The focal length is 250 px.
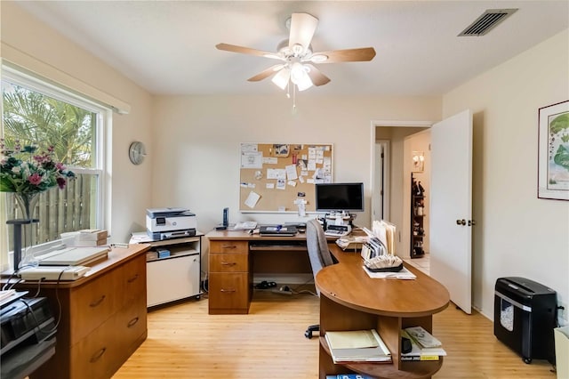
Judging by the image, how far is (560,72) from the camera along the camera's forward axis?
190 cm

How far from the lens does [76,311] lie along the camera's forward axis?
1402mm

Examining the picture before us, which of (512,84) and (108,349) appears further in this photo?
(512,84)

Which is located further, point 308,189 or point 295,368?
point 308,189

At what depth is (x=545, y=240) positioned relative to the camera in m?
1.99

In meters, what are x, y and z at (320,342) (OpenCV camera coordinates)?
(0.22, 0.91, 1.52)

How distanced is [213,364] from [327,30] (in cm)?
257

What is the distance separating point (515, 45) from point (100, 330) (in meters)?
3.68

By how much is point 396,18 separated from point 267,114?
1839 mm

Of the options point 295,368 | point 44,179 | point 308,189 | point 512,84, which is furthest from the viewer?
point 308,189

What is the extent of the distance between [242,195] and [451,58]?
2567 millimetres

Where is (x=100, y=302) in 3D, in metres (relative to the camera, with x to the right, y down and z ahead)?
(-1.16, 0.71, 1.60)

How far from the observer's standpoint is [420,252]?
15.2 feet

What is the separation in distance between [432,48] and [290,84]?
4.72ft

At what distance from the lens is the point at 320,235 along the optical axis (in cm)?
181

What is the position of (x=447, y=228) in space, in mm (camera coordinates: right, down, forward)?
(1818, 431, 2830)

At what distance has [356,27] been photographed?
1786 mm

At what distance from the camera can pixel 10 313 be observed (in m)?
1.10

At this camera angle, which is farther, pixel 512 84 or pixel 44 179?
pixel 512 84

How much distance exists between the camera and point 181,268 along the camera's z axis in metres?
2.69

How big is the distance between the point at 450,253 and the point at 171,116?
12.1ft

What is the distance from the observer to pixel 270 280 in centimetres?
327

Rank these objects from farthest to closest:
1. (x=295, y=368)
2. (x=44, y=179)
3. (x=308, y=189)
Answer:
(x=308, y=189), (x=295, y=368), (x=44, y=179)
